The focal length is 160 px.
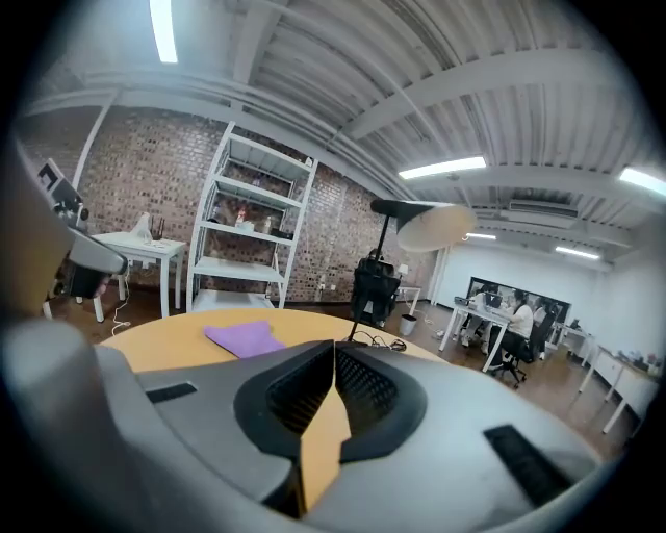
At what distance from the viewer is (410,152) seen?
87.39 inches

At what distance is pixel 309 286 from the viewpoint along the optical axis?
2.619 m

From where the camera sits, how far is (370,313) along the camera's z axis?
73.61 inches

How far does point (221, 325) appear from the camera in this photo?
1.295 feet

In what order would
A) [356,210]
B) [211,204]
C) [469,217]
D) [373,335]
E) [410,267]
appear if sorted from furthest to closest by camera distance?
[410,267] > [356,210] > [211,204] > [373,335] > [469,217]

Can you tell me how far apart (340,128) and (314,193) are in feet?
3.911

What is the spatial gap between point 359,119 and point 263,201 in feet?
5.761

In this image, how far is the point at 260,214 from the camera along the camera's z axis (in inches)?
78.28

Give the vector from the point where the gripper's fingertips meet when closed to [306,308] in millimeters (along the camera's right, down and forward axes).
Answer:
(-437, 685, 2460)

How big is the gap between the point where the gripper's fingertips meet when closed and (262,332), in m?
0.381

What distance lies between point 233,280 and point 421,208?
7.573 ft

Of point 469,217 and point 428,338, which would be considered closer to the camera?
point 469,217

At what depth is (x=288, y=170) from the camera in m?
1.702

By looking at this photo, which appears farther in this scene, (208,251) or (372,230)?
(372,230)

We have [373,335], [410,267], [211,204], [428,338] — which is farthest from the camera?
[410,267]

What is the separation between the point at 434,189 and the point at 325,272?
3.154 meters

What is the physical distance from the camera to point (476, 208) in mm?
2998

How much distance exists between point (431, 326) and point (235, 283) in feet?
12.272

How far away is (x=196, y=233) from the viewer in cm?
110.6

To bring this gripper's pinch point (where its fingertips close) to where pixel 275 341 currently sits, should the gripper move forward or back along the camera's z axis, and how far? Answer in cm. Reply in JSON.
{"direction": "forward", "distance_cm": 29.1}

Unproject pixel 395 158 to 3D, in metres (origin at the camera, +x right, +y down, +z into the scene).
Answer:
(1.185, -1.995, 2.528)

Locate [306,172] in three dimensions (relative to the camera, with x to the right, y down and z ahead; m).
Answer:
(-0.304, -1.060, 1.645)

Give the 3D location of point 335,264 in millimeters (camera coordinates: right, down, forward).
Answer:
(47, 5, 2829)

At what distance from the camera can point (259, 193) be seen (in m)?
1.351

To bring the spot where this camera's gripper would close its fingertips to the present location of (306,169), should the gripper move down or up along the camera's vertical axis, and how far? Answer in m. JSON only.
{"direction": "up", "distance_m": 1.101}

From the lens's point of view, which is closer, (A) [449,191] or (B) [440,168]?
(B) [440,168]

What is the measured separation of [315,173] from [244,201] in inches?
46.98
